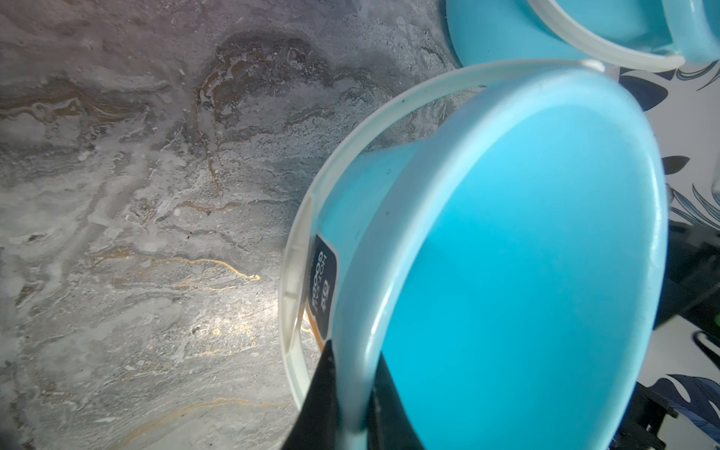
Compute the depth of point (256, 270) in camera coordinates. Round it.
~21 cm.
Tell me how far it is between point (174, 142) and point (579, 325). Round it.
~28 cm.
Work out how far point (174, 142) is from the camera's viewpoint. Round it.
~17 cm.
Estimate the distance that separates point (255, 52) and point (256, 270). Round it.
~16 cm.
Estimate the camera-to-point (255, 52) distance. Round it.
~19 cm.
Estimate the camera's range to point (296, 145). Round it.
~21 cm.
